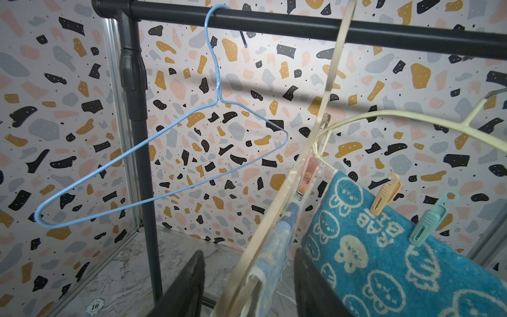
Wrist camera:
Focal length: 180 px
The peach clothespin seen at (384,196): move left or right to align with the gripper? left
In this photo, is the gripper on the right or the left side of the teal rabbit-print towel seen at (384,261)? left
Based on the image, should the gripper go right or left to steer clear of the mint clothespin seen at (430,219)? left
With respect to the image's vertical axis, is the peach clothespin seen at (384,196) displaced down or up from the teal rabbit-print towel seen at (384,261)? up
Would a 7 centimeters advance along the gripper axis move the fingertips beyond the level of the teal rabbit-print towel seen at (384,261)? no
